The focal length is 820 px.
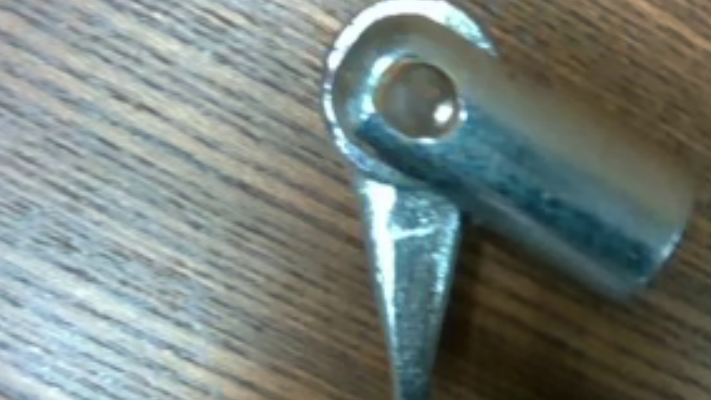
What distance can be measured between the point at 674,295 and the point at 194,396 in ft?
0.184

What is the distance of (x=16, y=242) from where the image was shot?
0.311 ft

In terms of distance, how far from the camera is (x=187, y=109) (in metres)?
0.091

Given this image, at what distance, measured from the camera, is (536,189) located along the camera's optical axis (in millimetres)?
73

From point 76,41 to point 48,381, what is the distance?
38 millimetres

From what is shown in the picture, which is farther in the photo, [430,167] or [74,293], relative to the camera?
[74,293]

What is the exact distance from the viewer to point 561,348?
3.56 inches

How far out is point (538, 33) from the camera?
0.279 ft

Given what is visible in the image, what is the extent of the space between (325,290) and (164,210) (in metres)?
0.019

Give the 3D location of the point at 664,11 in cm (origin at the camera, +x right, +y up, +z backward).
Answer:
(3.2, 2.0, -8.4)

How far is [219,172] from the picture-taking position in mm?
91

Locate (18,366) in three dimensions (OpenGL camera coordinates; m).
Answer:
(-0.038, -0.019, -0.097)

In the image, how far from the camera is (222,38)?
0.292 feet

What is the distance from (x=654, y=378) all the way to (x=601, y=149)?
32 mm

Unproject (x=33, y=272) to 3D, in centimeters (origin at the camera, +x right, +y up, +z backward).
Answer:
(-3.5, -0.8, -9.5)

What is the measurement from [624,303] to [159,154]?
54 millimetres

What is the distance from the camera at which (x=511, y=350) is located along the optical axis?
91mm

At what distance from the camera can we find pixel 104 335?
3.77 inches

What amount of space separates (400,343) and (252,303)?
0.058ft
